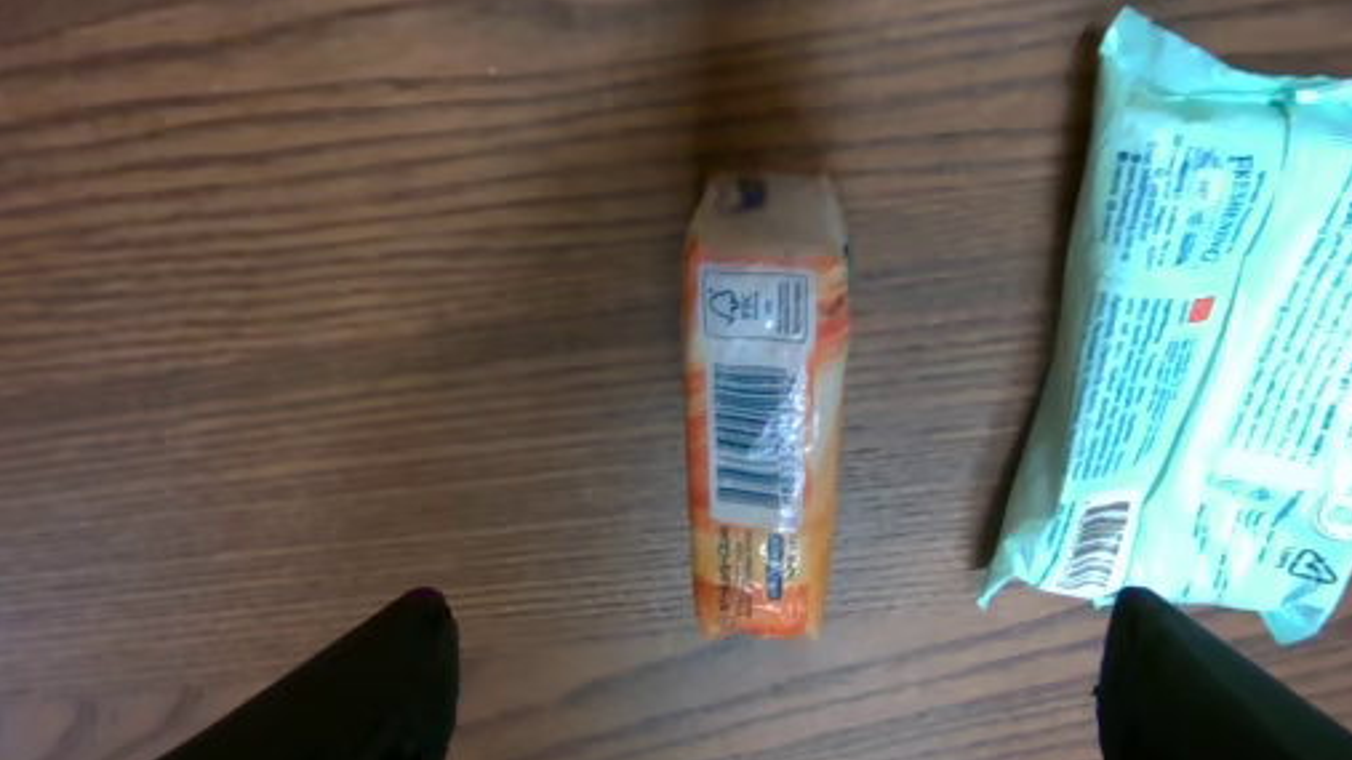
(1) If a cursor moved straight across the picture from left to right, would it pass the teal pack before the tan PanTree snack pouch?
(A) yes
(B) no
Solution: B
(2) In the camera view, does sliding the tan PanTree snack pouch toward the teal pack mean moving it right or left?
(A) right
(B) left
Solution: A
